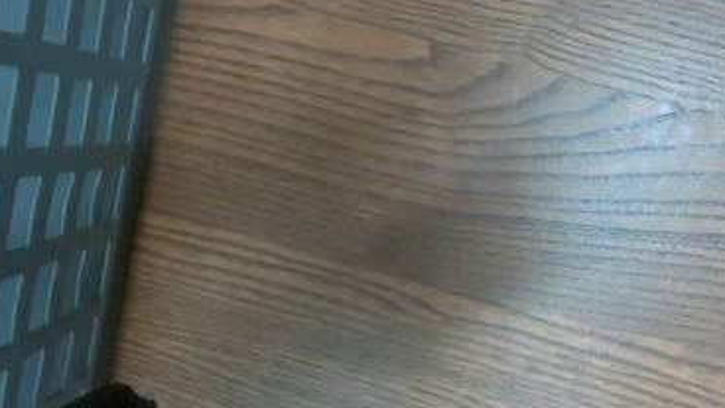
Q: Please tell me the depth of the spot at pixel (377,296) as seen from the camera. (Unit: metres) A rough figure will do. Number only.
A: 0.34
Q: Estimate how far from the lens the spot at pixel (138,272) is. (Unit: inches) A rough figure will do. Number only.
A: 14
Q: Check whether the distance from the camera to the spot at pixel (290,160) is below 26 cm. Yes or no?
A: no
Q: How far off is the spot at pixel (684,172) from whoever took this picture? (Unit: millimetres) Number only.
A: 307
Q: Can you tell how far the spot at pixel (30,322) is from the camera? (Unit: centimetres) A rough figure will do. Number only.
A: 26
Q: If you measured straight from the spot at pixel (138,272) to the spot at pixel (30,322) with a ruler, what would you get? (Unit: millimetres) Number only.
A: 104
